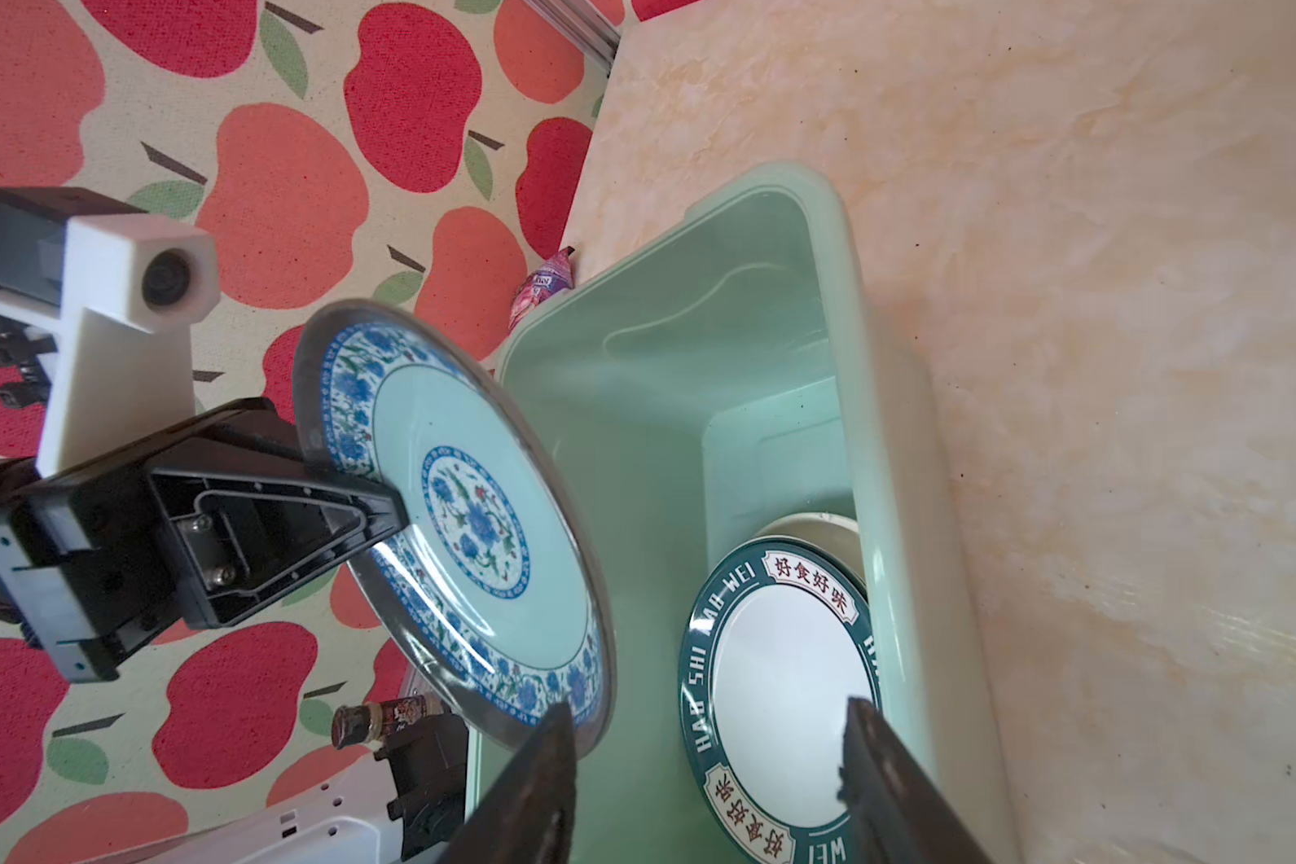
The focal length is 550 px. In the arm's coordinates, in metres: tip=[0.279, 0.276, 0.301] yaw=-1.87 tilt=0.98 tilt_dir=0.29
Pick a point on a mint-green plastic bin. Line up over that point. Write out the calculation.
Mint-green plastic bin: pixel (889, 426)
Where the gripper would land: (907, 682)
Gap right in the picture ≈ 0.000 m
Gap up in the picture ≈ 0.079 m
Picture right, in the arm's axes = (cos(yaw), sin(yaw)) = (cos(-1.87), sin(-1.87)) = (-0.295, -0.956)
Picture up, in the arm's axes = (-sin(yaw), cos(yaw)) = (0.956, -0.295)
Move = gap right * picture right + gap up * picture up = 0.000 * (-0.295, -0.956) + 0.079 * (0.956, -0.295) = (0.076, -0.023) m
Goal = tip + move = (0.279, 0.276) + (0.076, -0.023) = (0.355, 0.253) m
Distance to move = sqrt(0.076^2 + (-0.023)^2) = 0.079 m
Lined up to begin with (within 0.02 m)? 0.079 >= 0.02, so no
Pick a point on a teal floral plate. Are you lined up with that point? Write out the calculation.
Teal floral plate: pixel (458, 510)
Where the gripper would land: (907, 682)
Gap right in the picture ≈ -0.118 m
Gap up in the picture ≈ 0.049 m
Picture right, in the arm's axes = (cos(yaw), sin(yaw)) = (cos(-1.87), sin(-1.87)) = (-0.295, -0.956)
Picture up, in the arm's axes = (-sin(yaw), cos(yaw)) = (0.956, -0.295)
Move = gap right * picture right + gap up * picture up = -0.118 * (-0.295, -0.956) + 0.049 * (0.956, -0.295) = (0.082, 0.098) m
Goal = tip + move = (0.279, 0.276) + (0.082, 0.098) = (0.361, 0.374) m
Distance to move = sqrt(0.082^2 + 0.098^2) = 0.128 m
Lined up (within 0.02 m)? 0.128 >= 0.02, so no
